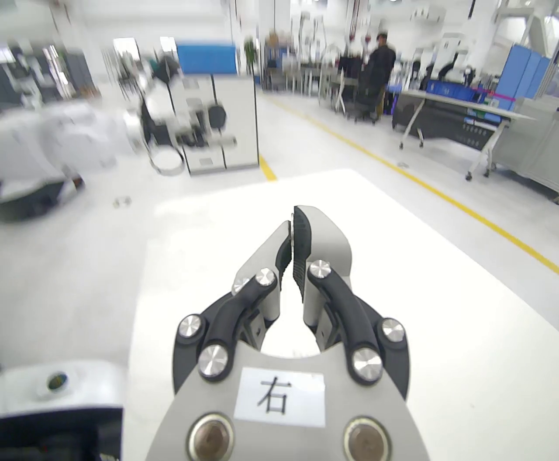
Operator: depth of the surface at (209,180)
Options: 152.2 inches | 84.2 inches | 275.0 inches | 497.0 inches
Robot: 84.2 inches
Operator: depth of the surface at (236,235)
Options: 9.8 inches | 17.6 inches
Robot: 17.6 inches
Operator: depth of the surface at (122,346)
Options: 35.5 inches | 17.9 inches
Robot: 35.5 inches
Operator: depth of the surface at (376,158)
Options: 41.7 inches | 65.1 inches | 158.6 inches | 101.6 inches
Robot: 101.6 inches
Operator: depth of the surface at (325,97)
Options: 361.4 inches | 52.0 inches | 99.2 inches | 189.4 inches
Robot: 189.4 inches
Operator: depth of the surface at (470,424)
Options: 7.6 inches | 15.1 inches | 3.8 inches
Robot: 7.6 inches
